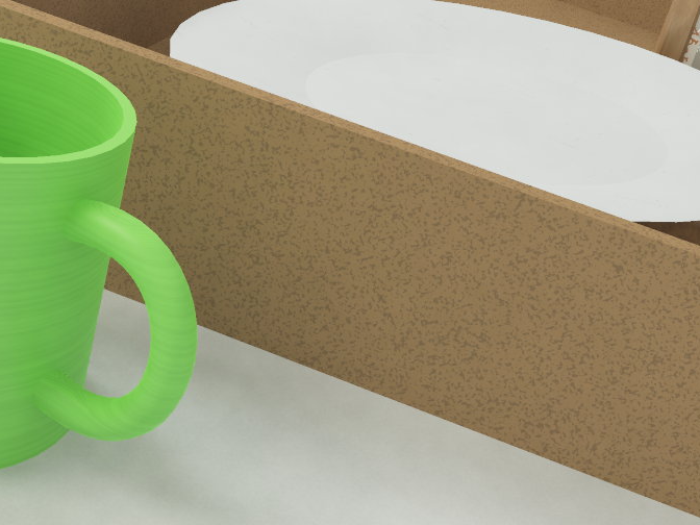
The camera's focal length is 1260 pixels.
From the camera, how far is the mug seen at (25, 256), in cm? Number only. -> 27.4
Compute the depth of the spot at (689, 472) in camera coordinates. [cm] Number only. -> 35.6
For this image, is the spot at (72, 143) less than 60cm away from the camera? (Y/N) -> Y.
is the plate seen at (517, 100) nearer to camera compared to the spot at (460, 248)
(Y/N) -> N.
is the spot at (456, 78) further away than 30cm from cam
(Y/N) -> Y.
